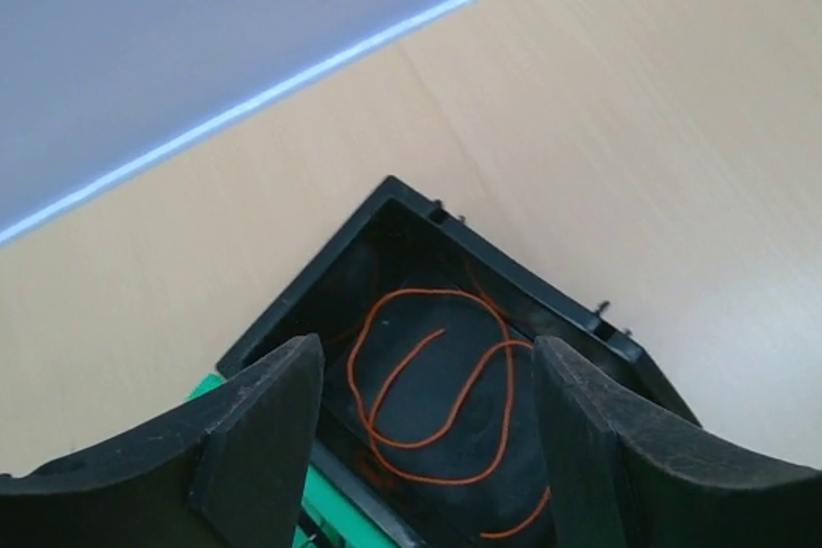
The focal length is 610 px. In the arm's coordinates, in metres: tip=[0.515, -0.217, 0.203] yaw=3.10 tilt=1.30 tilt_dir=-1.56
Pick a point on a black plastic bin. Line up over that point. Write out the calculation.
Black plastic bin: pixel (402, 241)
Going straight down, the gripper lands at: (497, 449)
Offset right in the picture ≈ -0.042 m
Offset up in the picture ≈ 0.102 m
Picture right, in the arm's axes = (cos(yaw), sin(yaw)) = (cos(3.10), sin(3.10)) = (-0.999, 0.042)
Picture up, in the arm's axes = (-sin(yaw), cos(yaw)) = (-0.042, -0.999)
Move = offset right · picture right + offset up · picture up = -0.042 · (-0.999, 0.042) + 0.102 · (-0.042, -0.999) = (0.038, -0.104) m
Target = tip + move = (0.515, -0.217) + (0.038, -0.104) = (0.553, -0.321) m
Distance to move = √(0.038² + (-0.104)²) = 0.111 m
Lined up to begin with (within 0.02 m)? 0.111 ≥ 0.02, so no
